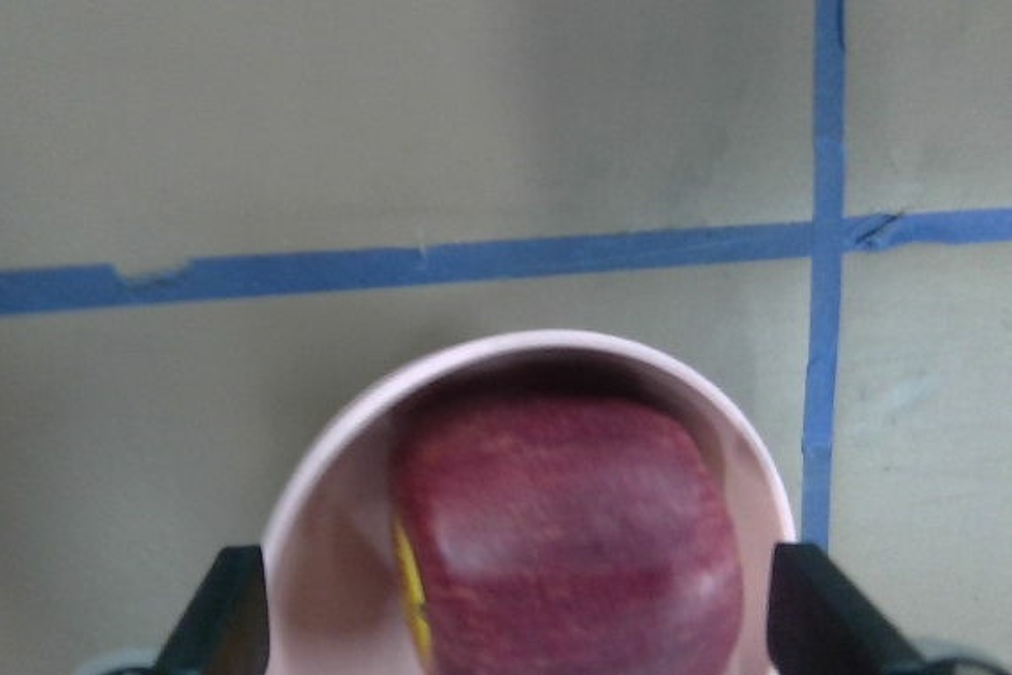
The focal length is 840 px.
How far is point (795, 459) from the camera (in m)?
0.25
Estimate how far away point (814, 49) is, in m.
0.22
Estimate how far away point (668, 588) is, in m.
0.16
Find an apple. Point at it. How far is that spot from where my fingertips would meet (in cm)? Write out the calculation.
Where the fingertips would meet: pixel (515, 571), depth ≈ 15.9 cm
Apple: pixel (566, 533), depth ≈ 15.3 cm
Ahead = object depth - fingertip depth = 15.3 - 15.9 = -0.6 cm
Right of the fingertips ≈ 0.9 cm
Down from the fingertips ≈ -0.8 cm
Distance = √(ahead² + right² + down²) = √((-0.6)² + 0.9² + (-0.8)²) = 1.3 cm
